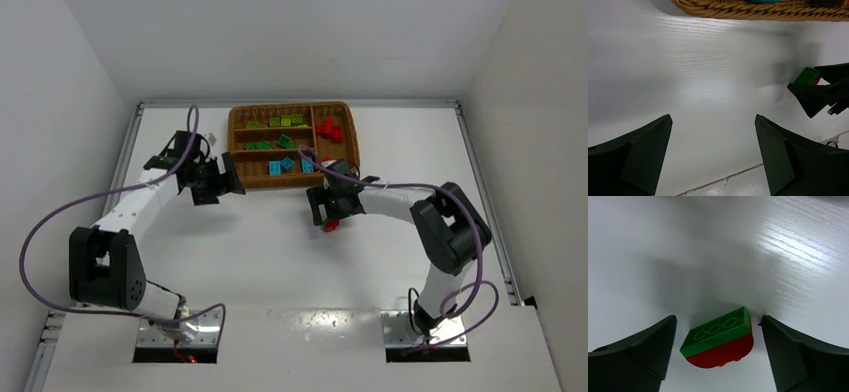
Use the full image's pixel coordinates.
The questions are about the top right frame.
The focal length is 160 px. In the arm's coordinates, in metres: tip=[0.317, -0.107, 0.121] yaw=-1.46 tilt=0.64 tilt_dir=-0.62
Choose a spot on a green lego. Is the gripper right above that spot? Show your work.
Green lego: at (806, 75)
Going straight down, the gripper lands at: (681, 83)
Error right in the image ≈ 0.270 m
Error up in the image ≈ -0.020 m (as if seen from straight overhead; perspective puts the point's pixel above the landing spot)
Image right, in the arm's axes = (cos(yaw), sin(yaw)) = (cos(-1.46), sin(-1.46)) = (0.111, -0.994)
Image up, in the arm's axes = (-sin(yaw), cos(yaw)) = (0.994, 0.111)
Move = error right × image right + error up × image up = 0.270 × (0.111, -0.994) + (-0.020) × (0.994, 0.111) = (0.010, -0.271) m
Target = tip + move = (0.317, -0.107) + (0.010, -0.271) = (0.327, -0.378) m
Length of the move = √(0.010² + (-0.271)²) = 0.271 m
Lined up (within 0.02 m)? 0.271 ≥ 0.02, so no
